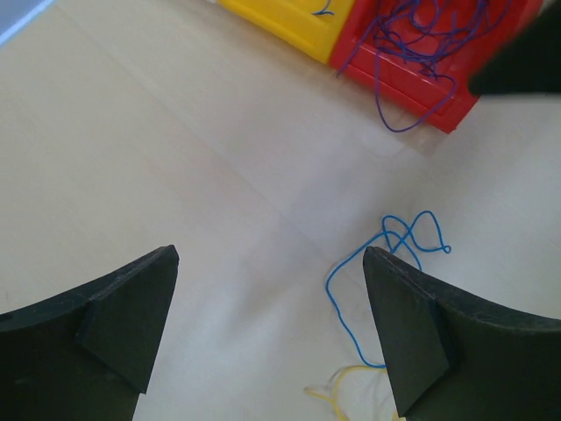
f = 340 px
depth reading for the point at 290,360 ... 27 cm
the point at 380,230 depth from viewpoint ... 29 cm
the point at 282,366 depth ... 27 cm
